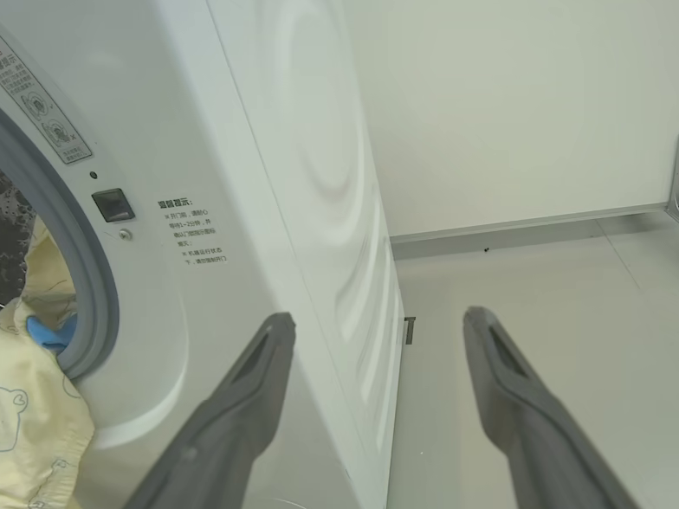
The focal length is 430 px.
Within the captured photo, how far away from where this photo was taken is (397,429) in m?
0.597

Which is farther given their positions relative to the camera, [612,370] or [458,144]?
[458,144]

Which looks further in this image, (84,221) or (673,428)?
(673,428)

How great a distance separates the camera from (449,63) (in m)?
0.704

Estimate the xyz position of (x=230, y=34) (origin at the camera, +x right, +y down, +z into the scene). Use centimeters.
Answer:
(-6.6, -13.3, 26.7)

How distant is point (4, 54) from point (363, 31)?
0.558 m

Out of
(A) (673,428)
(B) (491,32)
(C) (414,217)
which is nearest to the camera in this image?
(A) (673,428)

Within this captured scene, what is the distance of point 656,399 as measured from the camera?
52.4cm

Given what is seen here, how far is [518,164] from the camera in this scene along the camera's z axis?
770 millimetres

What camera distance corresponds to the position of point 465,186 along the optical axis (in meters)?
0.807

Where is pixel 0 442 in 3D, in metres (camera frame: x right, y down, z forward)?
(-0.295, 0.164, 0.382)

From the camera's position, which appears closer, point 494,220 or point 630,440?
point 630,440

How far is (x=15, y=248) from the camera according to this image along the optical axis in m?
0.552

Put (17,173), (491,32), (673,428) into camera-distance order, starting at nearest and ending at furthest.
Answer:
(17,173), (673,428), (491,32)

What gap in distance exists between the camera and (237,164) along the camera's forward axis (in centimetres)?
26.1

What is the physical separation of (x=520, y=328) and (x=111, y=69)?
662 mm

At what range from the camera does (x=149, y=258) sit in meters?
0.318

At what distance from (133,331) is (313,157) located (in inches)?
8.34

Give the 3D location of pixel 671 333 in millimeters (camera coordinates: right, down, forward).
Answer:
(504, 121, 598)

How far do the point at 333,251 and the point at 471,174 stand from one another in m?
0.479

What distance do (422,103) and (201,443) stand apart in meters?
0.753

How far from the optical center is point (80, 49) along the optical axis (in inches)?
9.08

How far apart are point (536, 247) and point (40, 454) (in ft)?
2.794
